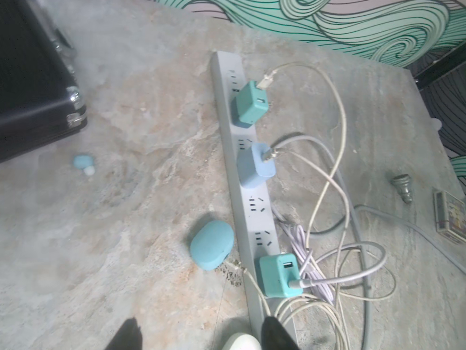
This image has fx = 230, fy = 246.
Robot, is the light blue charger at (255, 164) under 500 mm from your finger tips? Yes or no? Yes.
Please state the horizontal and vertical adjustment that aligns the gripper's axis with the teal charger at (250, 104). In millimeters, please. 66 mm right / 46 mm up.
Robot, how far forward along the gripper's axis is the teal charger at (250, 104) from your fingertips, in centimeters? 26.0 cm.
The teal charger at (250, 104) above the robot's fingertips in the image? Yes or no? Yes.
